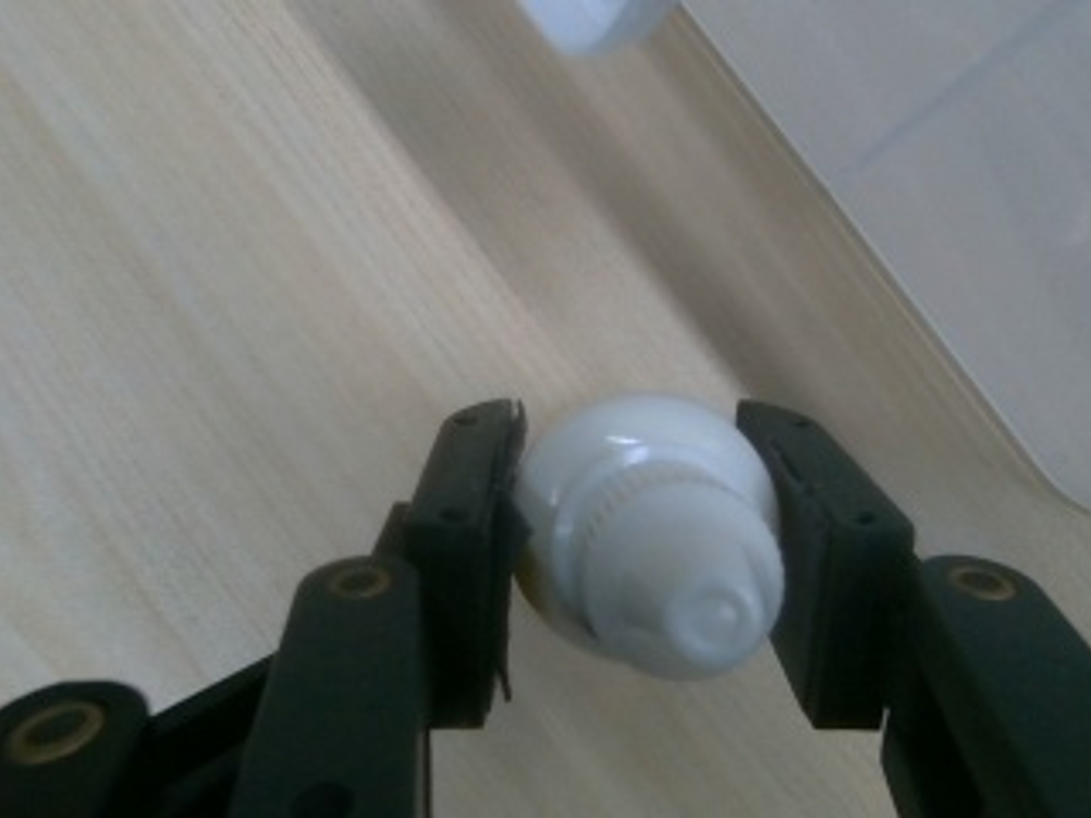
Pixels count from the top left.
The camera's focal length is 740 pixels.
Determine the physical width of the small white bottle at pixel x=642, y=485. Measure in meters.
0.027 m
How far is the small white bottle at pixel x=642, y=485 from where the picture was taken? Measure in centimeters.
7.6 cm
